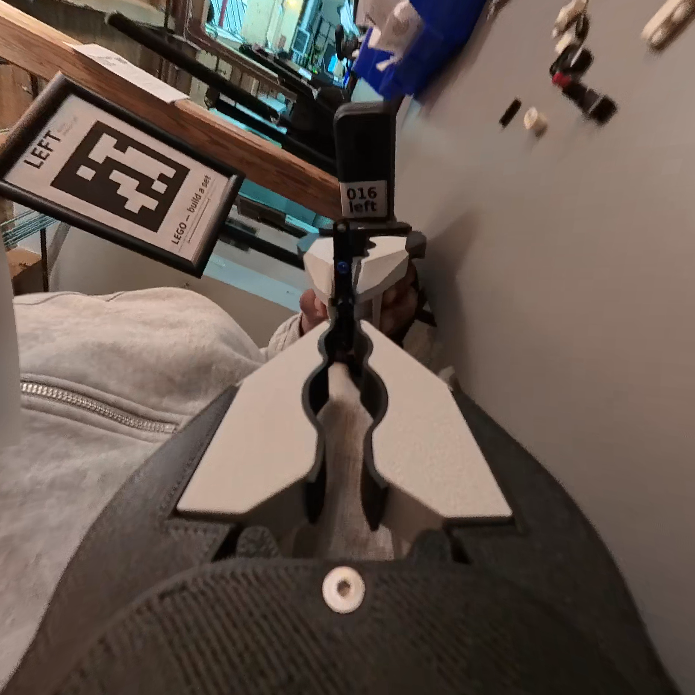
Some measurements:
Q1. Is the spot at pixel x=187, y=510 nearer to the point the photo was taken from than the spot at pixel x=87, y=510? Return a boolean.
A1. true

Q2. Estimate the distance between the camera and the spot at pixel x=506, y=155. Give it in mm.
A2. 231 millimeters

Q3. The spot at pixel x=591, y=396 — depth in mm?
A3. 120 millimeters

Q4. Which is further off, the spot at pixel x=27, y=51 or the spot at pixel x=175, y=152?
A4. the spot at pixel x=27, y=51

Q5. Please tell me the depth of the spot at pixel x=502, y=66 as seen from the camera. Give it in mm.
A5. 288 millimeters

